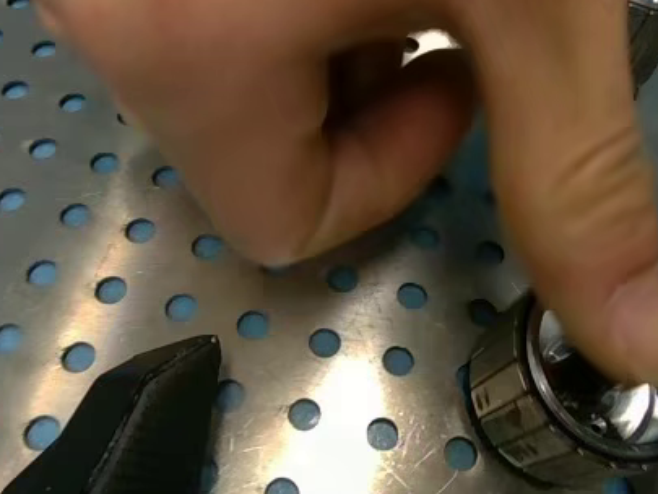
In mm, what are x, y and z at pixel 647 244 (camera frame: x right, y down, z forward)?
(41, 0, 80)

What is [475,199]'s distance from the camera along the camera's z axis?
0.446ft

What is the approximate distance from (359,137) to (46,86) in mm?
80

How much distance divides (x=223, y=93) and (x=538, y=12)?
0.037 m

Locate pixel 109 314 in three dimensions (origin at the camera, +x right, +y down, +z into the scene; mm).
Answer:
(-40, 12, 118)

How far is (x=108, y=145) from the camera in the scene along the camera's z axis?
137mm

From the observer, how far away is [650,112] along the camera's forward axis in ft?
0.502

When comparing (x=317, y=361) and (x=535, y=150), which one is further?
(x=317, y=361)

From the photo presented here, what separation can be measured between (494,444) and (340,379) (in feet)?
0.095

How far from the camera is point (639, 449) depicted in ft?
0.293

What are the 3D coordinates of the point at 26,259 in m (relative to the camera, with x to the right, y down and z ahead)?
(-0.056, 0.002, 0.123)

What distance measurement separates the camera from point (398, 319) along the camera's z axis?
0.396ft

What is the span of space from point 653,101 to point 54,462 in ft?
0.499

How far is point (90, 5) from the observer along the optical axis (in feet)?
0.237

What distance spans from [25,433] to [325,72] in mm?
77

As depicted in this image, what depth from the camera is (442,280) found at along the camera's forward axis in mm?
126

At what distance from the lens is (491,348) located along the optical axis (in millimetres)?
104

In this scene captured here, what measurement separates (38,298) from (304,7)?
0.258 feet

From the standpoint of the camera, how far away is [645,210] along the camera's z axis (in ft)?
0.260

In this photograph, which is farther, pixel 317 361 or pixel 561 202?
pixel 317 361
